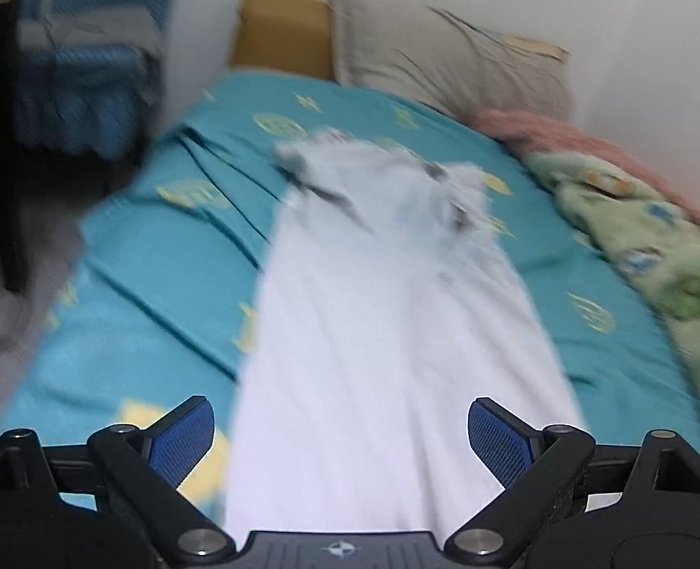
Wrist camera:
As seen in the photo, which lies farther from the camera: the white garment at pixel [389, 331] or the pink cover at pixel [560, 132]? The pink cover
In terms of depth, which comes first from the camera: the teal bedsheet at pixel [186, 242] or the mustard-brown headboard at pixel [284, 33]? The teal bedsheet
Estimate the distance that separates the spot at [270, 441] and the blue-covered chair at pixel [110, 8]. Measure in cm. 125.2 cm
